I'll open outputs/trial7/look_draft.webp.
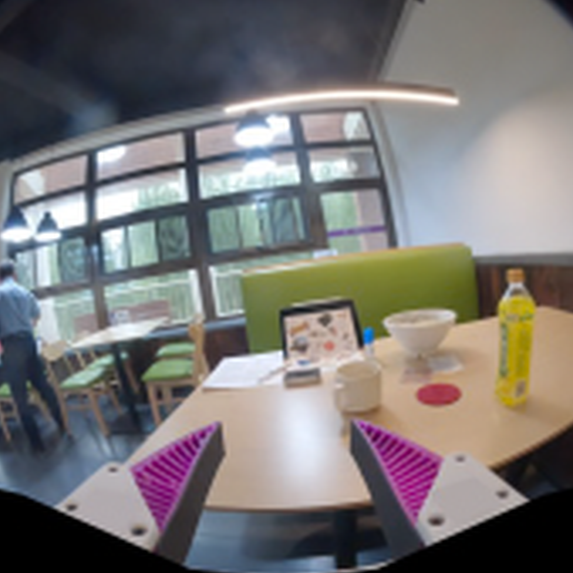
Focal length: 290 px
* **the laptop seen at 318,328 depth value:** 91.9 centimetres.
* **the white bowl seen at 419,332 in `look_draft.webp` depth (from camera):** 63.3 centimetres.
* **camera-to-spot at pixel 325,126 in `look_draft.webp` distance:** 326.4 centimetres.
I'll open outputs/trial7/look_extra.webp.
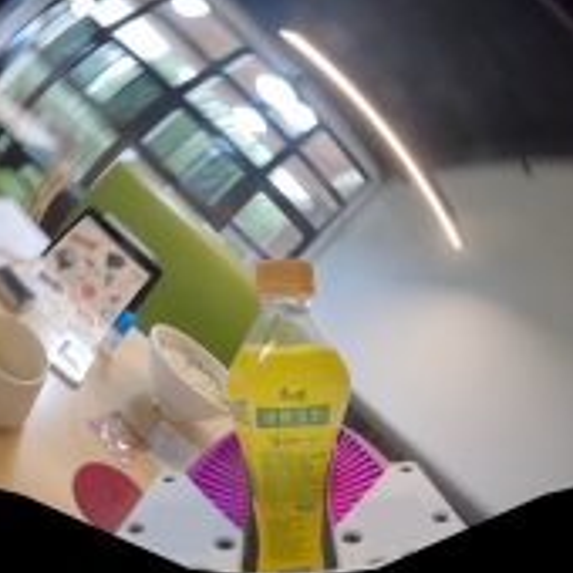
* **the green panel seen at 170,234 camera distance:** 107.0 centimetres.
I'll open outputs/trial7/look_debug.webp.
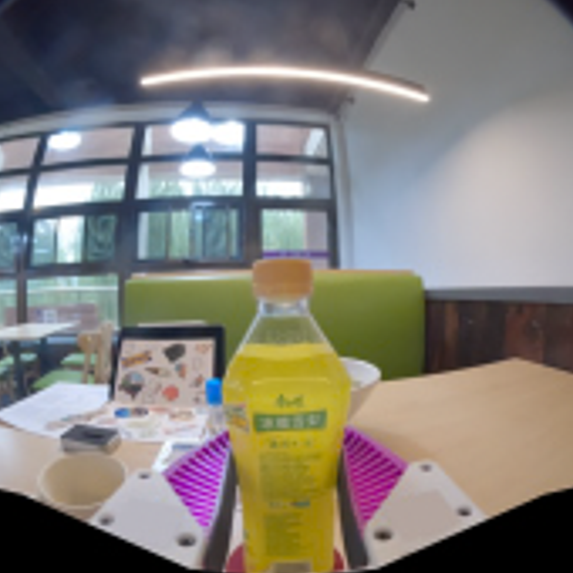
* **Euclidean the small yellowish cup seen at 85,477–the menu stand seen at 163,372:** 38.2 centimetres.
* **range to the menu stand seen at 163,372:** 53.7 centimetres.
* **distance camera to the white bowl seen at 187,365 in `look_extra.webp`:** 45.3 centimetres.
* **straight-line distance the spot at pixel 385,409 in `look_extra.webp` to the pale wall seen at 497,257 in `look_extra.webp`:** 101.6 centimetres.
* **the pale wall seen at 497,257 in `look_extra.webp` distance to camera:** 130.1 centimetres.
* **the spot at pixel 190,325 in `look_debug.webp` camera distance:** 60.7 centimetres.
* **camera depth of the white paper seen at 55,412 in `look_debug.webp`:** 37.6 centimetres.
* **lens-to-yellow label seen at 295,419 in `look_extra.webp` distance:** 9.3 centimetres.
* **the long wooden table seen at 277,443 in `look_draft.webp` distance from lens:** 41.4 centimetres.
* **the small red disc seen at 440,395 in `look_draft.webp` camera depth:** 46.7 centimetres.
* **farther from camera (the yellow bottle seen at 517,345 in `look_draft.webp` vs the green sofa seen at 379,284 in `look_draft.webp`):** The green sofa.
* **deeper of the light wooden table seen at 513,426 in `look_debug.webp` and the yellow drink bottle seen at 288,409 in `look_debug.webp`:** The light wooden table.
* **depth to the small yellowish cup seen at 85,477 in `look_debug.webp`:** 16.3 centimetres.
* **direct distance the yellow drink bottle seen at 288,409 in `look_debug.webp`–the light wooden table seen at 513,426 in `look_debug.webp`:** 44.8 centimetres.
